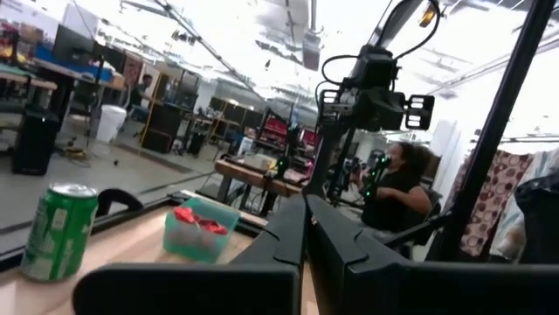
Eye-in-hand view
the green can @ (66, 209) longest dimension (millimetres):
126
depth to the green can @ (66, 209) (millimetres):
354
